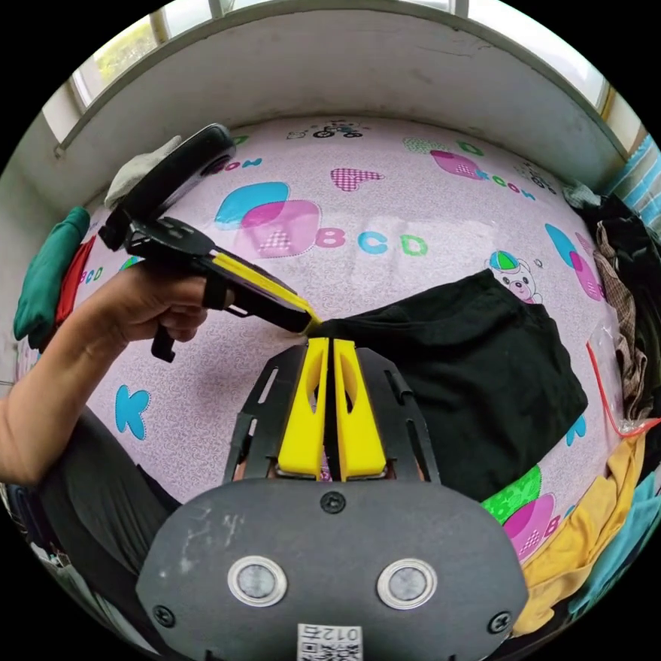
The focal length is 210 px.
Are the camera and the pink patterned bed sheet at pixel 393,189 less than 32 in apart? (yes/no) Yes.
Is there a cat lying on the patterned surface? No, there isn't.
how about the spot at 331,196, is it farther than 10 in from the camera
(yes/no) Yes.
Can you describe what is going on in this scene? A person sitting on a pink patterned surface is using a hand-held gripper on a piece of black clothing, while a second gripper with yellow jaws is in the foreground. Other clothes in various colours lie along the left and right sides. Windows run along the wall at the back.
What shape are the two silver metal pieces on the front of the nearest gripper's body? They are round.
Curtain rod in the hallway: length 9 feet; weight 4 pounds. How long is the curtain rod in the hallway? The curtain rod in the hallway is 9 feet long.
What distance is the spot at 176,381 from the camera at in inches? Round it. Approximately 11 in.
